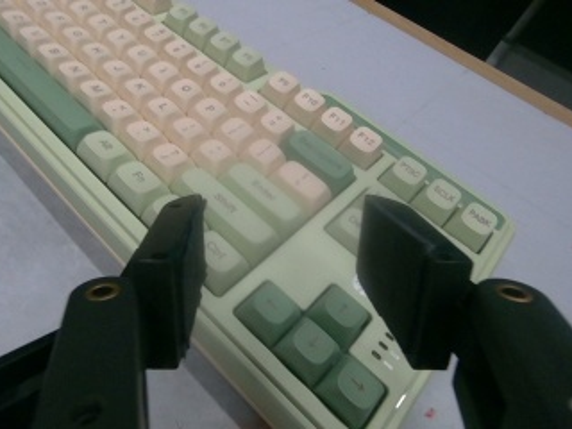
Give me the range from the camera to the dark green arrow keys at (311,344). In cm, please.
Maybe 13.3 centimeters.

What's the as-the-crow-flies distance from the long dark green space bar at (20,72) to the dark green arrow keys at (311,344) in cm?
About 18.4 centimeters apart.

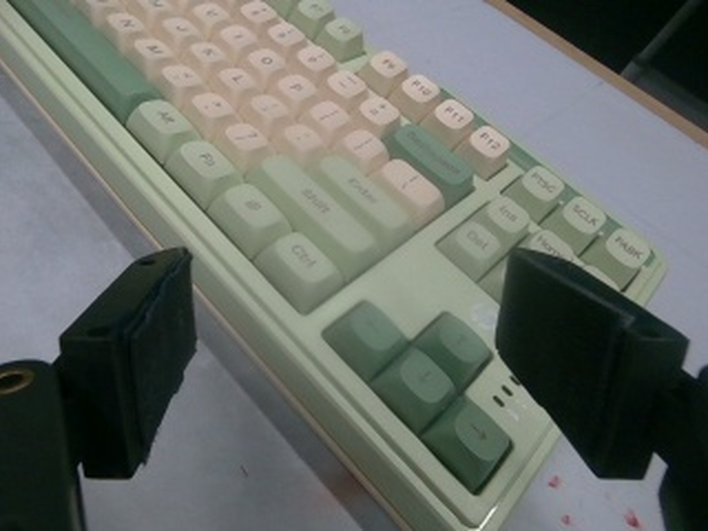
Give me the range from the camera to the arrow keys at (421,366). In cm, please.
Maybe 13.3 centimeters.

What's the as-the-crow-flies distance from the keyboard at (284,175) to the arrow keys at (421,366) in cm?
About 7.5 centimeters apart.

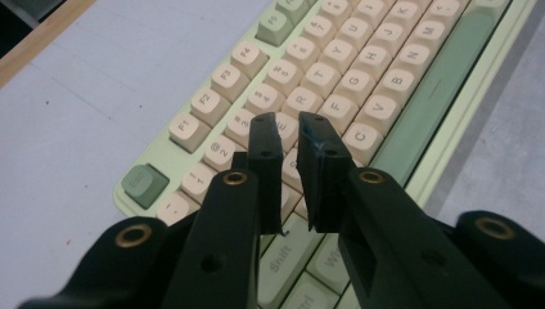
Give me the range from the camera to the green escape key at (144,186). In cm, please.
Maybe 14.3 centimeters.

What's the as-the-crow-flies distance from the green escape key at (144,186) to the long green space bar at (444,83) in cm?
About 16.0 centimeters apart.

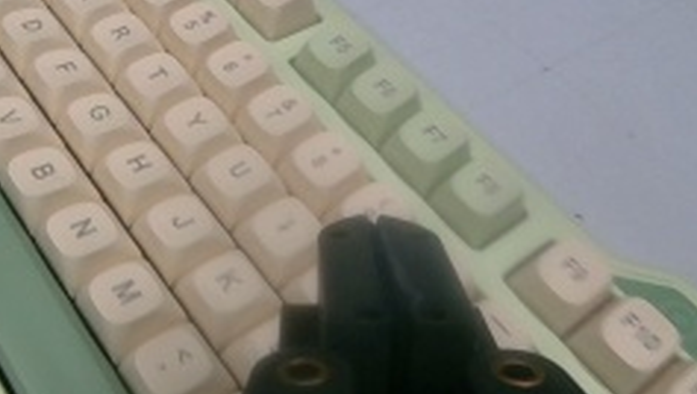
Give me the range from the camera to the cream keys at (183,166). In cm, please.
Maybe 15.6 centimeters.

What's the as-the-crow-flies distance from point (160,133) to the cream keys at (183,166) in cm?
About 1.1 centimeters apart.

